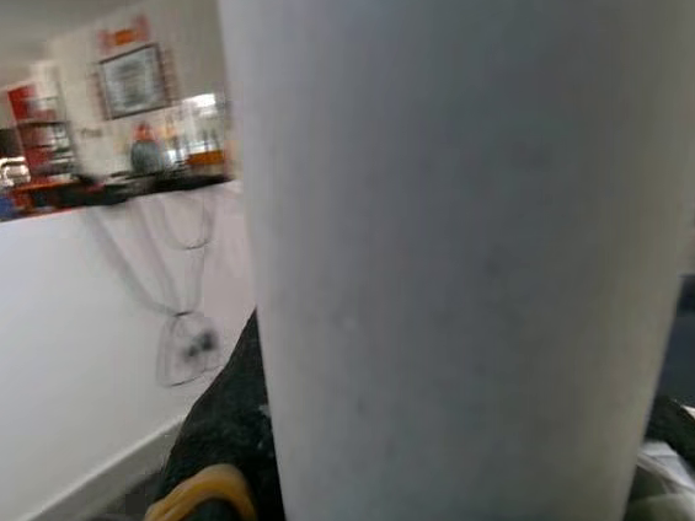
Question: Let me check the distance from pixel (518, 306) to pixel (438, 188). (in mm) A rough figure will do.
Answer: 15 millimetres

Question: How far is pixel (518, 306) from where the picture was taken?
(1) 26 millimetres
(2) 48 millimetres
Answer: (2) 48 millimetres

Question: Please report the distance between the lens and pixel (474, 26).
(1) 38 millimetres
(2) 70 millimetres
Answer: (1) 38 millimetres

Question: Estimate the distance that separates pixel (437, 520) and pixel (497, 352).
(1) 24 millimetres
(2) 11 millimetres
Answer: (1) 24 millimetres

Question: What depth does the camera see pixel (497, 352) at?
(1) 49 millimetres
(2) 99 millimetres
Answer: (1) 49 millimetres

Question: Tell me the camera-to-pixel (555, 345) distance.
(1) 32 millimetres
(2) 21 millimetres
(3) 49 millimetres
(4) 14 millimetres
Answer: (3) 49 millimetres

